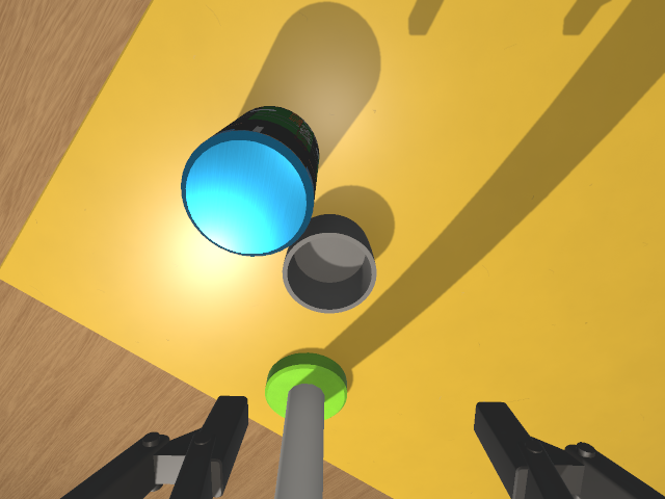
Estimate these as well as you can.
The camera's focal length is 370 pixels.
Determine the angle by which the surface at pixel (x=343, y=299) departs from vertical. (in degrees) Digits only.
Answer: 1
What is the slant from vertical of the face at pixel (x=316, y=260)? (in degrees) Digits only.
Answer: 90
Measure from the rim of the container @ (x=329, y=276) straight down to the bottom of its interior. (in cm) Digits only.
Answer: 4.0
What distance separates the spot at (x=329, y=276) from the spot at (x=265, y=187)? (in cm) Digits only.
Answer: 16.5
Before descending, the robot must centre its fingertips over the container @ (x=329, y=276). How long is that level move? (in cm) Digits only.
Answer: 4.7
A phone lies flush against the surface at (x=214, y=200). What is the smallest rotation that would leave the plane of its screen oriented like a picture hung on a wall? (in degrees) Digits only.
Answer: 90
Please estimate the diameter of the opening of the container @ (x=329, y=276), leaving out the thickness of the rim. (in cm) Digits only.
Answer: 6.9
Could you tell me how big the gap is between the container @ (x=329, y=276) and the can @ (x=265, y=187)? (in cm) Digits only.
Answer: 2.4
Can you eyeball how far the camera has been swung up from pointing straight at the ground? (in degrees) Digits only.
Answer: 28
